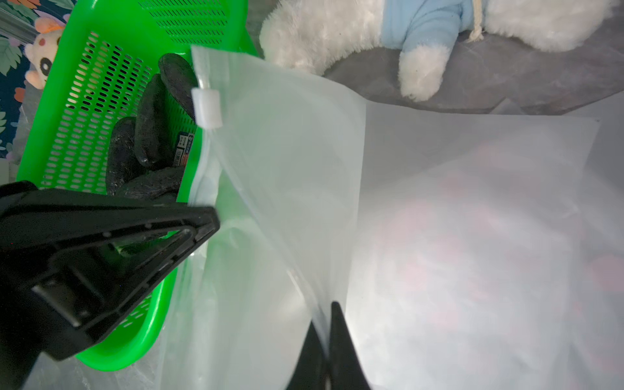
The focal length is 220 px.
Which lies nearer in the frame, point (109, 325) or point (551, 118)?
point (109, 325)

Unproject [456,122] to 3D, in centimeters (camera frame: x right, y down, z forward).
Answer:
(13.4, -6.3, 21.9)

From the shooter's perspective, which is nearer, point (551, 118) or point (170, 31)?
point (551, 118)

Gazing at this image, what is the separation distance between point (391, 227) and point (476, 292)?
0.289 ft

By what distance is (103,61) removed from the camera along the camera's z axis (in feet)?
1.03

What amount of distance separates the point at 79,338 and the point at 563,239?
1.037 feet

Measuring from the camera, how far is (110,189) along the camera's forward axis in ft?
1.00

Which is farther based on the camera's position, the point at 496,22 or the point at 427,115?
the point at 427,115

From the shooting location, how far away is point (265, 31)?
198 mm

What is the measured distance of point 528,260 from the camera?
18.7 cm

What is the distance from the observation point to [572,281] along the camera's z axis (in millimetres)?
176

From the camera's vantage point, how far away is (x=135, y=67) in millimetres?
346

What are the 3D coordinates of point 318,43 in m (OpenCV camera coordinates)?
(-0.003, -0.127, 0.204)

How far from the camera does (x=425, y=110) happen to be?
22.9 centimetres

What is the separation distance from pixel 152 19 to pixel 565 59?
0.48 m

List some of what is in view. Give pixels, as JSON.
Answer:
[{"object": "translucent plastic zip-top bag", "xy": [287, 169]}]

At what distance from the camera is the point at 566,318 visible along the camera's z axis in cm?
17.4

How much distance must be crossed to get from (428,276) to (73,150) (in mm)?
475
